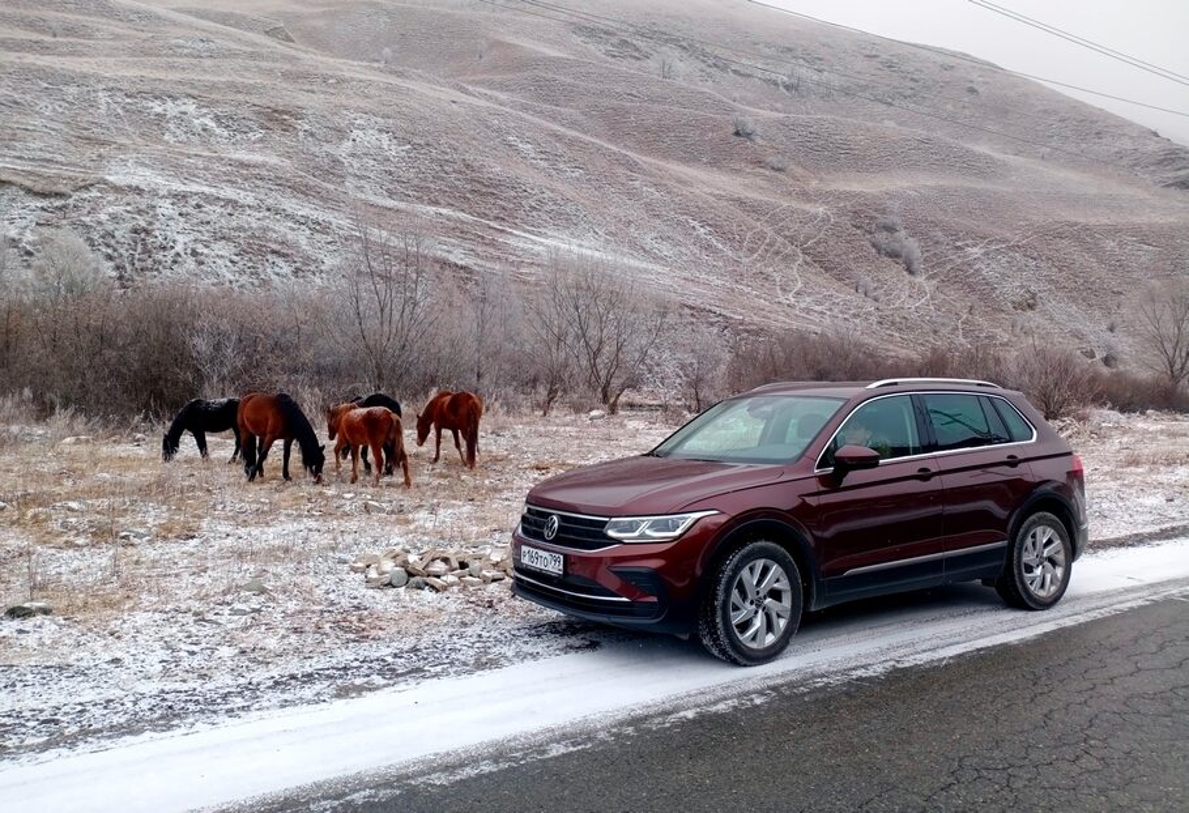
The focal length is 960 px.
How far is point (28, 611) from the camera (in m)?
6.840
